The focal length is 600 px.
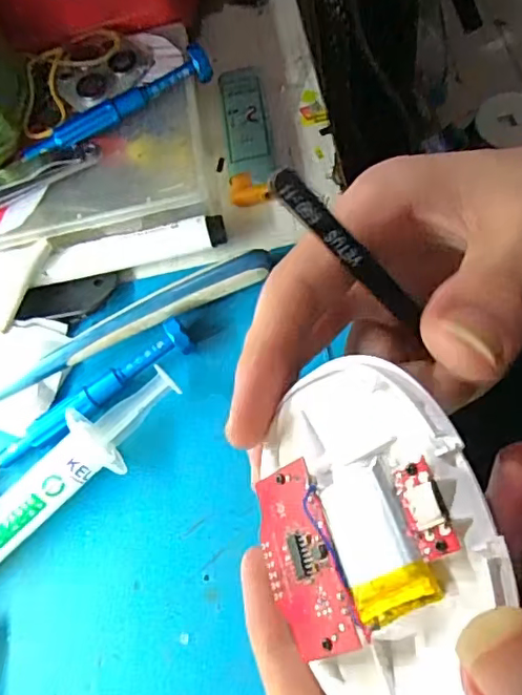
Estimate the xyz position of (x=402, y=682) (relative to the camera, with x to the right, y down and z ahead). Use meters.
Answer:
(0.030, 0.071, 0.129)

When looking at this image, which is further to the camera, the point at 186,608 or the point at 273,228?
the point at 273,228

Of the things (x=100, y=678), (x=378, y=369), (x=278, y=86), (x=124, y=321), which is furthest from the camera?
(x=278, y=86)

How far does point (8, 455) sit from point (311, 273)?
15.5 centimetres

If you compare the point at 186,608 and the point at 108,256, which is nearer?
the point at 186,608

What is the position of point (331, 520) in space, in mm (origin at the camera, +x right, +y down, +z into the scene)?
(16, 39, 137)

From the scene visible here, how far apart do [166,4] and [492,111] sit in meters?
0.825

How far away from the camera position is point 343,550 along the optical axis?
132 mm

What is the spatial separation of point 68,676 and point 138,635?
2.8 centimetres

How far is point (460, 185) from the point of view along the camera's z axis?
176mm

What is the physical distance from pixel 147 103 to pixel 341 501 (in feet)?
0.689

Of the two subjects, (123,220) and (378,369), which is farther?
(123,220)

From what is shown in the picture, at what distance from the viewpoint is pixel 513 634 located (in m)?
0.102

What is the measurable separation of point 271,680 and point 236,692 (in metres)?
0.074

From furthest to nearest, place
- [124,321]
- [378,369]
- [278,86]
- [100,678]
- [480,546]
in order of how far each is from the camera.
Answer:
[278,86]
[124,321]
[100,678]
[378,369]
[480,546]

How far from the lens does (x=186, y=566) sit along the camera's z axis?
0.745ft

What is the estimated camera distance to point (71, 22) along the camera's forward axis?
11.20 inches

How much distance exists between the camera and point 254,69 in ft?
1.000

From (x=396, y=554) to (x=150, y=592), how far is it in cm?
13.2

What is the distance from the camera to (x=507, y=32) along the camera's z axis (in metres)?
1.456

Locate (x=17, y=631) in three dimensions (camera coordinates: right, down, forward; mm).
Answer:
(-91, 106, 229)

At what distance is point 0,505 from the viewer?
0.228 m

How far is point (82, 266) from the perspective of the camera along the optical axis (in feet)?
0.882
